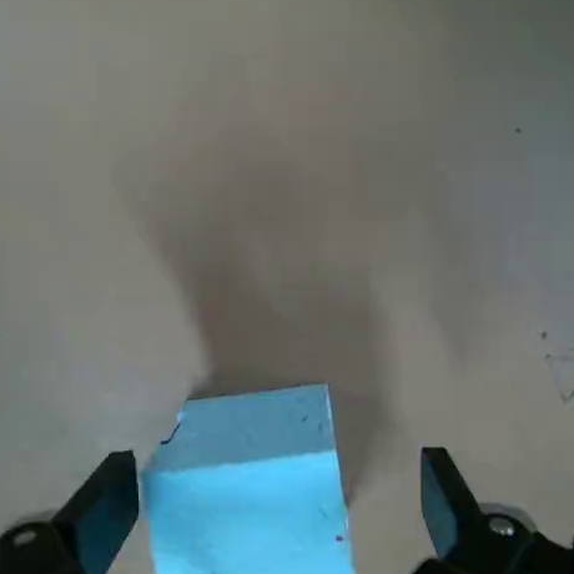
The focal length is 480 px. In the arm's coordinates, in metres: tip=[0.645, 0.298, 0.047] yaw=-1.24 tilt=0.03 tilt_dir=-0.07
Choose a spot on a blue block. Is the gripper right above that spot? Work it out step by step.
Blue block: pixel (246, 499)
Going straight down, the gripper lands at: (283, 452)
Offset right in the image ~ -0.010 m
Offset up in the image ~ -0.006 m
Image right, in the arm's axes = (cos(yaw), sin(yaw)) = (cos(-1.24), sin(-1.24)) = (0.325, -0.946)
Image up, in the arm's axes = (-sin(yaw), cos(yaw)) = (0.946, 0.325)
Move = offset right * image right + offset up * image up = -0.010 * (0.325, -0.946) + (-0.006) * (0.946, 0.325) = (-0.009, 0.008) m
New position = tip + move = (0.645, 0.298) + (-0.009, 0.008) = (0.636, 0.306) m
Distance to move = sqrt((-0.009)**2 + 0.008**2) = 0.012 m
Lined up (within 0.02 m)? 0.012 < 0.02, so yes
